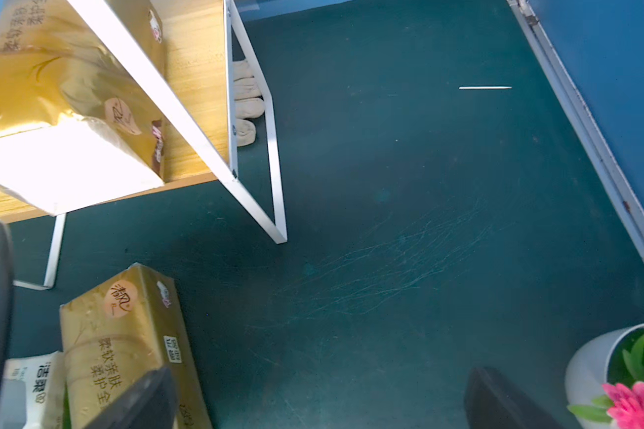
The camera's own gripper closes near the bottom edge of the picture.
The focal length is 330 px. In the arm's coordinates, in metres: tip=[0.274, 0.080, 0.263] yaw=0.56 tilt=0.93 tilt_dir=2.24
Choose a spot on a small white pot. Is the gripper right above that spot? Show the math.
Small white pot: at (586, 374)
Spot straight below the gripper: (353, 388)
Error right in the image ≈ 0.182 m
Error up in the image ≈ 0.011 m
Image right, in the arm's axes = (cos(yaw), sin(yaw)) = (cos(0.56), sin(0.56)) = (0.847, 0.531)
Image up, in the arm's axes = (-sin(yaw), cos(yaw)) = (-0.531, 0.847)
Move = error right × image right + error up × image up = 0.182 × (0.847, 0.531) + 0.011 × (-0.531, 0.847) = (0.148, 0.106) m
New position = tip + move = (0.274, 0.080) + (0.148, 0.106) = (0.422, 0.186) m
Distance to move = √(0.148² + 0.106²) = 0.182 m
Lined up (within 0.02 m)? 0.182 ≥ 0.02, so no
